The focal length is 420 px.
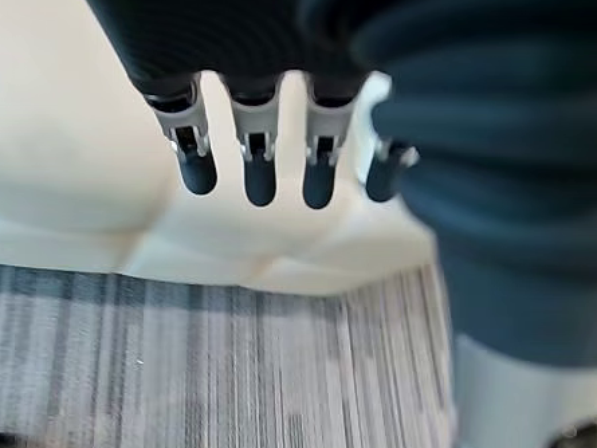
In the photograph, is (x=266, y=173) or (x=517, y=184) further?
(x=266, y=173)

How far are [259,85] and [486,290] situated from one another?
0.315 ft

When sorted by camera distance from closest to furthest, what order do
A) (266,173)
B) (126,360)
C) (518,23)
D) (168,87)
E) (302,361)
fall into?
(518,23), (168,87), (266,173), (126,360), (302,361)

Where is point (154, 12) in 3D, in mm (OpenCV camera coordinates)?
(-23, -33, 73)

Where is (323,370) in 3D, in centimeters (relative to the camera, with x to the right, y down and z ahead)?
(4.9, 28.4, 78.0)

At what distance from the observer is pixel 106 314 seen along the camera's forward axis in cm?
61.9

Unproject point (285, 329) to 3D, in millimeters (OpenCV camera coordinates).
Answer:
(-25, 196, 759)

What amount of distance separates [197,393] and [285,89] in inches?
19.71

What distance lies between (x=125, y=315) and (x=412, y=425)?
624mm

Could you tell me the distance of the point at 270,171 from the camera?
0.196m

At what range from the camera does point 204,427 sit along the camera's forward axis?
642 mm

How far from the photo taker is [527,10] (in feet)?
0.142

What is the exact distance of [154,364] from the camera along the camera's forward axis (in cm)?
63.1

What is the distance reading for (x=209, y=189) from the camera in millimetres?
188

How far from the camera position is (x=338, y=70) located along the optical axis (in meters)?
0.089

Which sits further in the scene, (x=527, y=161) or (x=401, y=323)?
(x=401, y=323)

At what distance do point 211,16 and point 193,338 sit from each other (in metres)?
0.655

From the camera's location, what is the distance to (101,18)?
7.7cm

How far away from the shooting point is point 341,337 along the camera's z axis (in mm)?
817

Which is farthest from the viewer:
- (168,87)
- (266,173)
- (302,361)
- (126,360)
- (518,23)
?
(302,361)

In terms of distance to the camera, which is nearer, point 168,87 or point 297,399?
point 168,87
